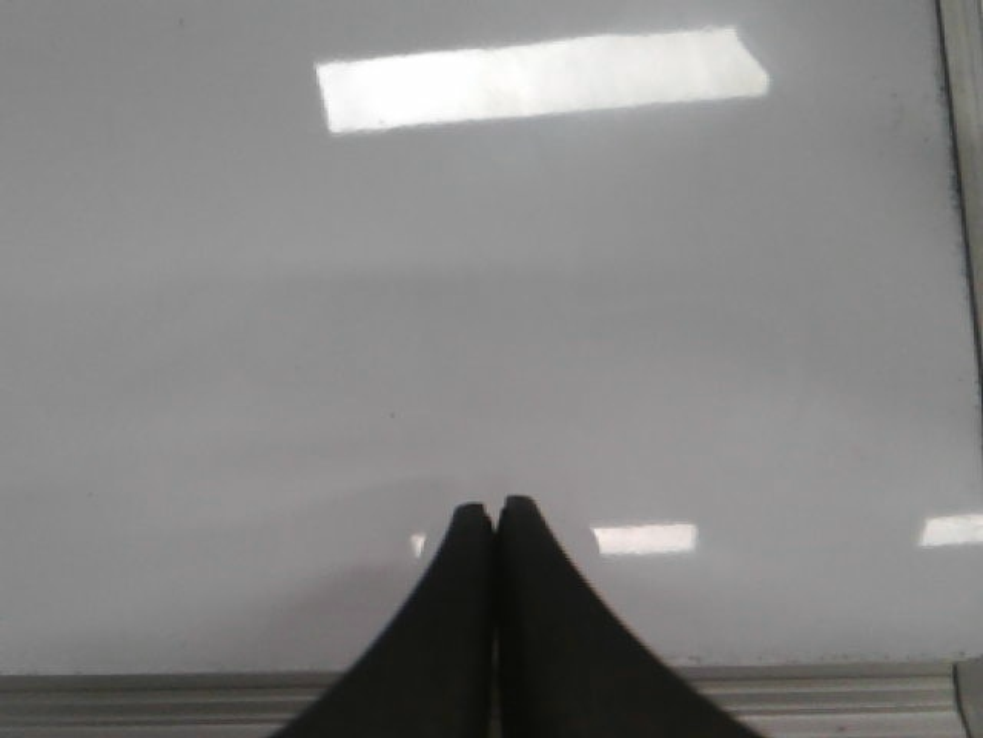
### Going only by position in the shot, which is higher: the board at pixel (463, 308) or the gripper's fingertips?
In the shot, the board at pixel (463, 308) appears higher than the gripper's fingertips.

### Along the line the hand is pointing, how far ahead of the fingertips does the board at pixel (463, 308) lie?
Along the tool axis, the board at pixel (463, 308) sits beyond the tool tip by 58 millimeters.

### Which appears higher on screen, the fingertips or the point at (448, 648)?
In the shot, the fingertips appear higher than the point at (448, 648).

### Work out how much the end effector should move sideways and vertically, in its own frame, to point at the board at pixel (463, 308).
The in-plane displacement from the gripper axis to the board at pixel (463, 308) amounts to 7 millimeters to the left and 23 millimeters up.

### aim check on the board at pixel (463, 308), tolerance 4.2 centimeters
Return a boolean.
true

